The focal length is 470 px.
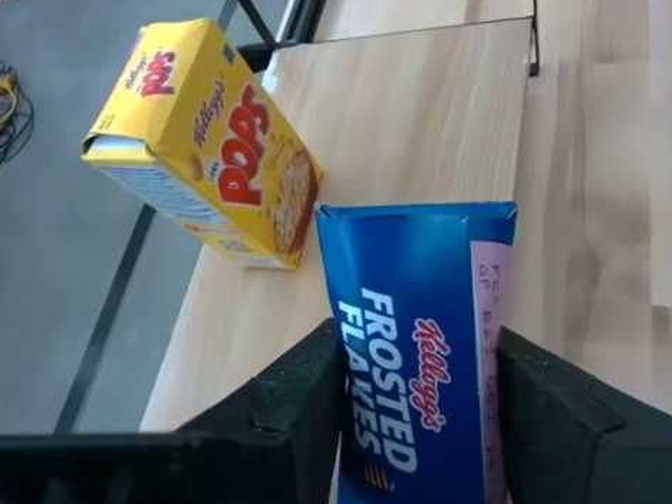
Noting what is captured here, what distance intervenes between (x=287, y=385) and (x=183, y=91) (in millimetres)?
158

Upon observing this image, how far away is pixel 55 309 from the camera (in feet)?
5.45

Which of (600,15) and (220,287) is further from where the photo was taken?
(600,15)

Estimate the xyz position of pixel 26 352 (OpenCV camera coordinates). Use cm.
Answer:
(-104.2, 34.0, 162.9)

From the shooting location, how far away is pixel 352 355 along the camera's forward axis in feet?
0.29

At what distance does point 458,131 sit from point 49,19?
3091 mm

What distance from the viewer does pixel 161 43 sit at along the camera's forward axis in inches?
7.89

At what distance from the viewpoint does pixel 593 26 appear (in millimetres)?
322

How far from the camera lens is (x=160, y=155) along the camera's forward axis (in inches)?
7.28

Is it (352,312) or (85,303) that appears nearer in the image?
(352,312)

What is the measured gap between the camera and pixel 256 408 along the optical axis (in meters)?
0.07

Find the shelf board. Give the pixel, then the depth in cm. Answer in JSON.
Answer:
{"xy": [394, 109], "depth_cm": 30.2}

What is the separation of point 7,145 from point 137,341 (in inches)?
55.71

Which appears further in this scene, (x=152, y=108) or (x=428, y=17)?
(x=428, y=17)

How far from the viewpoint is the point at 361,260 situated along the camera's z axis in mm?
87

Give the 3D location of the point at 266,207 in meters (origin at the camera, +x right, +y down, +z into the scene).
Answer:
(-0.036, -0.023, 0.247)

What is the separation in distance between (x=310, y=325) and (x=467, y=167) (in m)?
0.13

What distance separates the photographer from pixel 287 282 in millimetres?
281
